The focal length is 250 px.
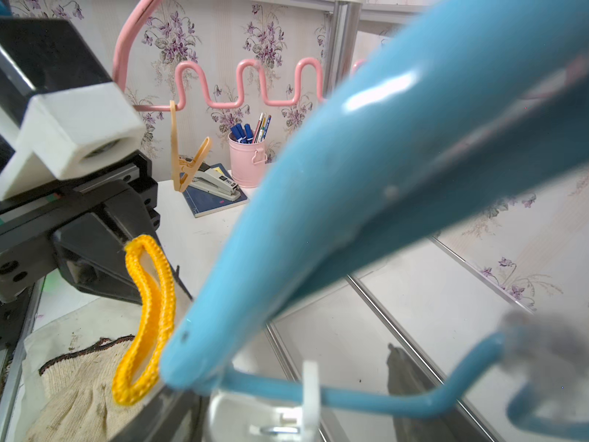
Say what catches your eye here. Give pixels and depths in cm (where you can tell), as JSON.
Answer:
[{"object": "clip", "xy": [306, 402]}, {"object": "cuff", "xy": [150, 313], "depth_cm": 10.8}]

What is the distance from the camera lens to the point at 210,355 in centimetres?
6.2

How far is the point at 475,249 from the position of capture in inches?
21.79

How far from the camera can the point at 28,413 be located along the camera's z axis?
25.9 centimetres

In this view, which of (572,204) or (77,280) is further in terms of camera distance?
(572,204)

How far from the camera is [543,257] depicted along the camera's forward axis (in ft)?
1.510

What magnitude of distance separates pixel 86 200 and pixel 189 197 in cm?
46.6

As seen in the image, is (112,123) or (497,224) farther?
(497,224)

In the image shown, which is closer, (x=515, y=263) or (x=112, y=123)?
(x=112, y=123)

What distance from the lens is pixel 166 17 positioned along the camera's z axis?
540mm

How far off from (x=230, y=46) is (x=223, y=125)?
18.6 centimetres

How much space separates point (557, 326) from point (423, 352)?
28.1cm

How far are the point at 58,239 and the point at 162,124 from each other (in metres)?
0.607

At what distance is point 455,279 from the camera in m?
0.490

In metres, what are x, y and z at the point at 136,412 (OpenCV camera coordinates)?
(-0.164, 0.185, 0.259)

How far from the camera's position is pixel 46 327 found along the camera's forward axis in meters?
0.330

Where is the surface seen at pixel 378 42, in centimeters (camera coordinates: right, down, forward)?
(21.6, -42.6, 63.1)

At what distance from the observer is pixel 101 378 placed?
0.271 metres
